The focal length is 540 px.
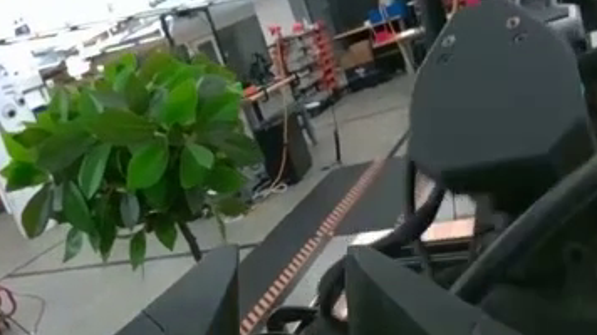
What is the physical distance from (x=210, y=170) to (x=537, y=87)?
263mm

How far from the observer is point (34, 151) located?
41.0 cm

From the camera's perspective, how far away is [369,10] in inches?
229.61

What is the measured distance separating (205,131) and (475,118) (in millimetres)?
247

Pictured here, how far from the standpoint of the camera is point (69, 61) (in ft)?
17.46

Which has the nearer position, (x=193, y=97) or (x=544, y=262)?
(x=544, y=262)

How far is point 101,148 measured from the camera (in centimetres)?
39.8

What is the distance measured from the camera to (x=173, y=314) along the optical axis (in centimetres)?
7.2

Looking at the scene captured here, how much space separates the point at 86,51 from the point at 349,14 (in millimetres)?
2752

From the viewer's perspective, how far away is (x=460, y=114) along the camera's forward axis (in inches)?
8.33

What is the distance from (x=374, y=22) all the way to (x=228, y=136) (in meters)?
5.64

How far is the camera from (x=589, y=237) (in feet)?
0.73

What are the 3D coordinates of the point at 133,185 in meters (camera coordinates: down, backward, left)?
(0.013, -0.389, 0.122)

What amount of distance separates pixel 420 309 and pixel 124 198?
0.37 metres

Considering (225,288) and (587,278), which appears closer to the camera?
(225,288)

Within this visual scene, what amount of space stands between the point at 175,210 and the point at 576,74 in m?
0.31

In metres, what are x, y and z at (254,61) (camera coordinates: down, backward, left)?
(-1.105, -5.650, 0.479)

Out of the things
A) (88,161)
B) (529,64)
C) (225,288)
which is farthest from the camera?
(88,161)

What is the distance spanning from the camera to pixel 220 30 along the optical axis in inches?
219.72

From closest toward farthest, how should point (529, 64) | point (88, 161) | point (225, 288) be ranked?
1. point (225, 288)
2. point (529, 64)
3. point (88, 161)

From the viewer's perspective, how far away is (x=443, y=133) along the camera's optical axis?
212 mm

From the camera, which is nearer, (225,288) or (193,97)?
(225,288)

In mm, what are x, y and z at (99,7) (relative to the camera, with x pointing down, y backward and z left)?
(-1624, -5342, 2022)
